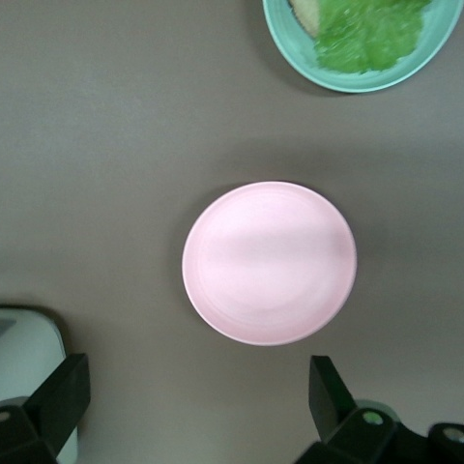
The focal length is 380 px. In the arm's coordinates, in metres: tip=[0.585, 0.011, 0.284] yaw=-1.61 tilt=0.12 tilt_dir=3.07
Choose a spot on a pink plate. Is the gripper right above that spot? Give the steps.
Pink plate: pixel (270, 253)
Going straight down, the gripper lands at: (214, 239)
Error right in the picture: about 0.067 m
Error up in the picture: about -0.019 m
Picture right, in the arm's axes = (cos(yaw), sin(yaw)) = (cos(-1.61), sin(-1.61)) = (-0.039, -0.999)
Picture up, in the arm's axes = (-sin(yaw), cos(yaw)) = (0.999, -0.039)
Move = error right * picture right + error up * picture up = 0.067 * (-0.039, -0.999) + (-0.019) * (0.999, -0.039) = (-0.022, -0.066) m
Goal = tip + move = (0.585, 0.011) + (-0.022, -0.066) = (0.563, -0.055) m
Length of the move = sqrt((-0.022)^2 + (-0.066)^2) = 0.070 m
Lined up (within 0.02 m)? 0.070 >= 0.02, so no
